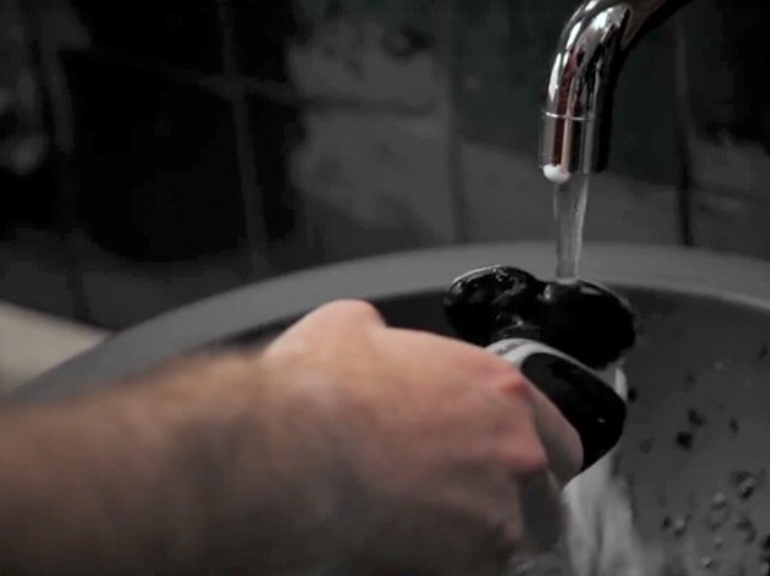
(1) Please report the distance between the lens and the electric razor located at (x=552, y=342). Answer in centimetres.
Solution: Depth: 80 centimetres.
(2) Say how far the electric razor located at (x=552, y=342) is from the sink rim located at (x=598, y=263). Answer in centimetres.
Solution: About 12 centimetres.
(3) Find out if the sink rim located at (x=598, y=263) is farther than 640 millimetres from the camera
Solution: Yes
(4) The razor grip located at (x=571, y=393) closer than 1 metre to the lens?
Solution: Yes
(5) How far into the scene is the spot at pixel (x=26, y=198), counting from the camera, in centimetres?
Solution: The spot at pixel (x=26, y=198) sits about 127 centimetres away.
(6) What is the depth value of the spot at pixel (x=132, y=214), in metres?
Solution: That's 1.22 metres.
